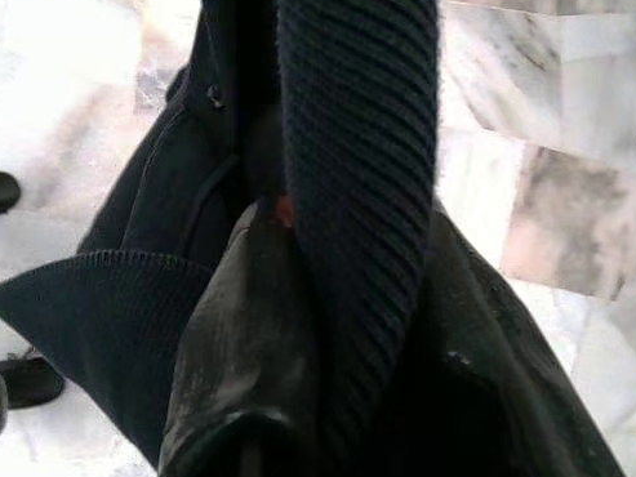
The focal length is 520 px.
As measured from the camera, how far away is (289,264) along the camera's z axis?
0.207 feet

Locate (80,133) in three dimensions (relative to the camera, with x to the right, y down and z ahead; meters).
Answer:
(-0.389, -0.172, 0.821)

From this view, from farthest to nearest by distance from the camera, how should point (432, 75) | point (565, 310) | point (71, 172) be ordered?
1. point (565, 310)
2. point (71, 172)
3. point (432, 75)

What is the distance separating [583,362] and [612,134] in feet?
1.698

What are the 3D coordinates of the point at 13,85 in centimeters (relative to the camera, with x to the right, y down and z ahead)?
(-49.5, -24.8, 80.7)

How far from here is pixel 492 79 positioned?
1.128m

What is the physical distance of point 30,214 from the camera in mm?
766

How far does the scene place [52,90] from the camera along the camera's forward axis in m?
0.824

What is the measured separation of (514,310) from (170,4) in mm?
1001

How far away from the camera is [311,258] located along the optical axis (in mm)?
63

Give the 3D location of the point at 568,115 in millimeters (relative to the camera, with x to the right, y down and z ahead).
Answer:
(544, -269, 1175)

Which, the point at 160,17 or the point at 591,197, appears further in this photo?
the point at 591,197

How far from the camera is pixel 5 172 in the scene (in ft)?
2.487

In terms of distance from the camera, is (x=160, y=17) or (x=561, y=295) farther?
(x=561, y=295)

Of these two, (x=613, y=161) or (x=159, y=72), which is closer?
(x=159, y=72)

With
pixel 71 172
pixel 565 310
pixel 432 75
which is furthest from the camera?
pixel 565 310

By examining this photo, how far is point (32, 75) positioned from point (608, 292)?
1.164 m

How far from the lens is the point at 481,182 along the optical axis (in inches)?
41.96

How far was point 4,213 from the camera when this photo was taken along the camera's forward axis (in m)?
0.756

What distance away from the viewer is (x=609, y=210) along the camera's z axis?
45.39 inches

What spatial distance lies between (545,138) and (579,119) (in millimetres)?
114

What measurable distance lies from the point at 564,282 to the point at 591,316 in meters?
0.087

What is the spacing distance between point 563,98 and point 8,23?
111.1 cm
